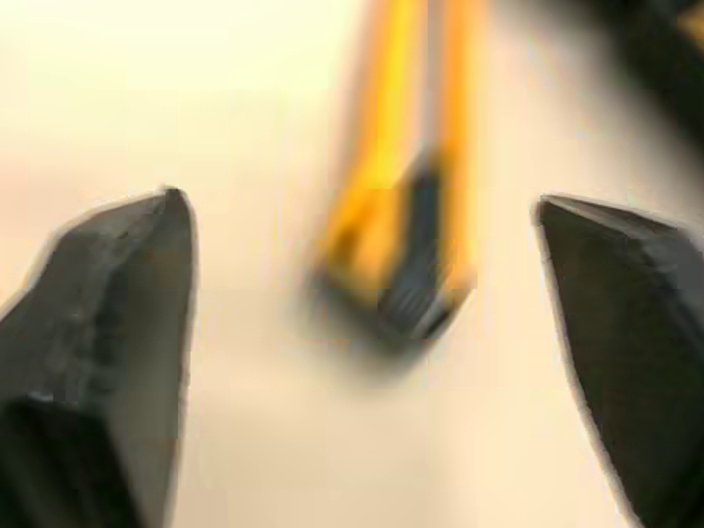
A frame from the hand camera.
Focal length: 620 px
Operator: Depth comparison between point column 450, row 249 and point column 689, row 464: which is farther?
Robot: point column 450, row 249
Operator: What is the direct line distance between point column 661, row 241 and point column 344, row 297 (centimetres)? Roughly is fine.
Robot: around 8cm
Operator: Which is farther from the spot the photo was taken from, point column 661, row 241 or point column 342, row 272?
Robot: point column 342, row 272
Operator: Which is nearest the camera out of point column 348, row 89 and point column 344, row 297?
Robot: point column 344, row 297
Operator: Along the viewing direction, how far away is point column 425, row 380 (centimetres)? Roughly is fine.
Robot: around 13cm
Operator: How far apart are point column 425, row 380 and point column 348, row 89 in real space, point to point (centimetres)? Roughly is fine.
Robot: around 9cm
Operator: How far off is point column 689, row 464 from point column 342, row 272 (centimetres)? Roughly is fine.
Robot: around 9cm
